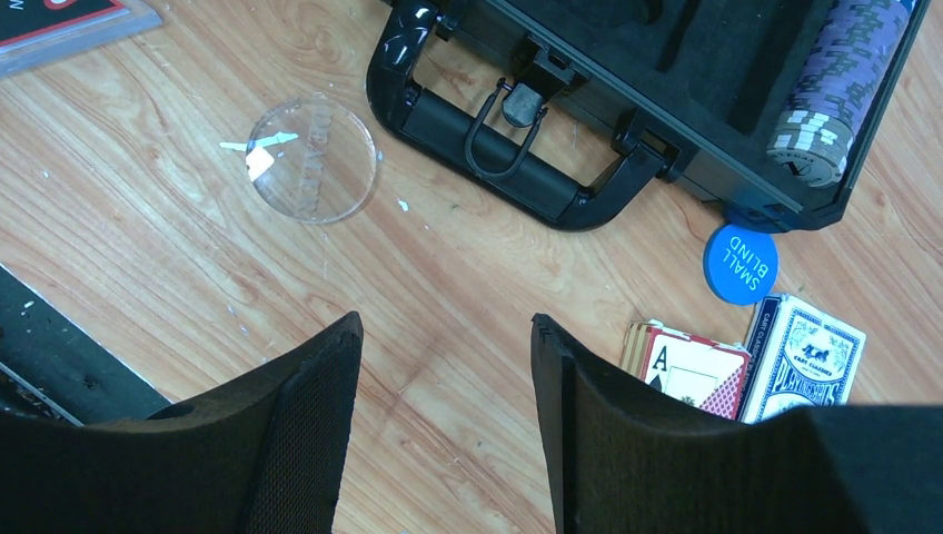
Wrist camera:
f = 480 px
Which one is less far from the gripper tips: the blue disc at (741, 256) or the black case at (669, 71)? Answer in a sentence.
The black case is nearer.
